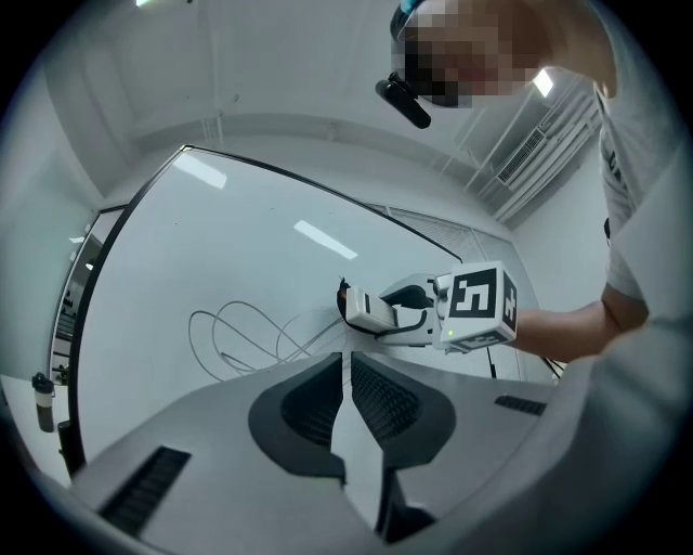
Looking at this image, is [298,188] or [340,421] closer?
[340,421]

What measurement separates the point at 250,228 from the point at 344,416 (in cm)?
33.9

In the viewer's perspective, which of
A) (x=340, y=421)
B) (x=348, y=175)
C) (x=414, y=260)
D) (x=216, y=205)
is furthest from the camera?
(x=348, y=175)

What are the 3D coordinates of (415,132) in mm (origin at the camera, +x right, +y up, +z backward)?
(818, 1695, -1487)

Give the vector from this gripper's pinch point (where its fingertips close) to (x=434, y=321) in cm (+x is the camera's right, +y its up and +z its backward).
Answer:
(10.4, -0.4, -7.8)

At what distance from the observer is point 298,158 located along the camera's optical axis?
133.4 cm

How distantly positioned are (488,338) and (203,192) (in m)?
0.470

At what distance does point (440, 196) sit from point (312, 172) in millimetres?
1453

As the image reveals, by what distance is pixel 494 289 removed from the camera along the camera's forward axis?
0.118 meters

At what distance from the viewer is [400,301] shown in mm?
272

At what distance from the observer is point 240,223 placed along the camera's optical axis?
0.246 metres

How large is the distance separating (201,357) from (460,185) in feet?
10.162

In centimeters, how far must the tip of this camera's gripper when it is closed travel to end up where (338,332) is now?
15.6

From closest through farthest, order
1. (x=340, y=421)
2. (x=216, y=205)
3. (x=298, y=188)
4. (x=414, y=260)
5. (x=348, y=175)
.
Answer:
(x=340, y=421), (x=216, y=205), (x=298, y=188), (x=414, y=260), (x=348, y=175)

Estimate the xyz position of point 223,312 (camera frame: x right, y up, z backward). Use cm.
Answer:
(-16.0, -4.9, -18.2)

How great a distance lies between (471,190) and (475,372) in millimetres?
2937

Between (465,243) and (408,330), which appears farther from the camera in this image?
(465,243)

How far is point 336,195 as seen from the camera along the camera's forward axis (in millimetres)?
418

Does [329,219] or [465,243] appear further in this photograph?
[465,243]

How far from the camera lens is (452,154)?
1.669 m

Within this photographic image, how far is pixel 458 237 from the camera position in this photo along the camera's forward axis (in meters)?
1.424

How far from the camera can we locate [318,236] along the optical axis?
32.5 centimetres

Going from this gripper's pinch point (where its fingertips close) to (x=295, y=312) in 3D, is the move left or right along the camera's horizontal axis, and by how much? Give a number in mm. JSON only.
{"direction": "left", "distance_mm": 84}

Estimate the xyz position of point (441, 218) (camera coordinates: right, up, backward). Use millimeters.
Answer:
(964, 582, -1476)

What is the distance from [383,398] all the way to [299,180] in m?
0.446

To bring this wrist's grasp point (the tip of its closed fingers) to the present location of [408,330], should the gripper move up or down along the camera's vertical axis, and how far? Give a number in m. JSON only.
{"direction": "down", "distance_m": 0.023}

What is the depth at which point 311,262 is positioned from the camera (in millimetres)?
290
